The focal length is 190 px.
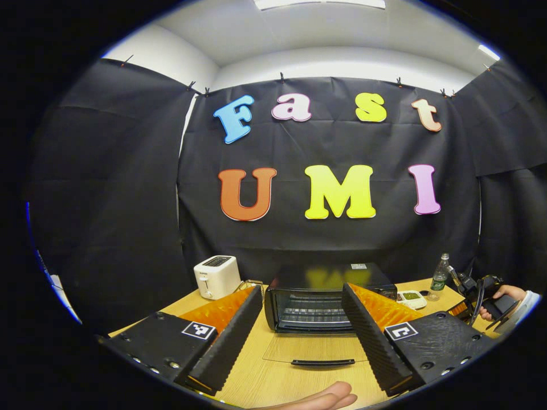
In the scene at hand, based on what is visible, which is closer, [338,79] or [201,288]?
[201,288]

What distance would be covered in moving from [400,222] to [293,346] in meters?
0.728

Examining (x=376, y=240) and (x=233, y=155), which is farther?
(x=233, y=155)

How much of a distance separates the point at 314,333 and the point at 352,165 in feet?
2.615

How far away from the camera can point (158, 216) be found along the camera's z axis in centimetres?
77.9

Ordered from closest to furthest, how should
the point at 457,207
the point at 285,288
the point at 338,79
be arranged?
the point at 285,288 → the point at 457,207 → the point at 338,79

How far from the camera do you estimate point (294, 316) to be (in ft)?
1.408

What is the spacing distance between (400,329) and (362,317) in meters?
0.033

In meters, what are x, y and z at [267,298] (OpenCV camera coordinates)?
(-0.023, 0.250, 0.380)

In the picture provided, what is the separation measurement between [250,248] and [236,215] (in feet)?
0.631

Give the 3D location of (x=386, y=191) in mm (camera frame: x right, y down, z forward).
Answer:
(525, -75, 731)

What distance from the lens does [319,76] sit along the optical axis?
0.880 m

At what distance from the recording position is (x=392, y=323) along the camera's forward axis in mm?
62

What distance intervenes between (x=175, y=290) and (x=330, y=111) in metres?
1.391

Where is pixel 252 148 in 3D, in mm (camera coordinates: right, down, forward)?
(-118, -329, 895)

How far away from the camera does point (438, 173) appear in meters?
0.628

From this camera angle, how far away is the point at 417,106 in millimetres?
674

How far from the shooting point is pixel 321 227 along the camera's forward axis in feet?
2.618

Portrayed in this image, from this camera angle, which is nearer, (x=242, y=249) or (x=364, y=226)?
(x=364, y=226)

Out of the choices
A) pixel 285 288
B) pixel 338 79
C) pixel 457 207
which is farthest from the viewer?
pixel 338 79

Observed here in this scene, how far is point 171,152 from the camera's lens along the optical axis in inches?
33.14

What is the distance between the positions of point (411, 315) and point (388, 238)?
774 millimetres

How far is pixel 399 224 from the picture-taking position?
2.242ft
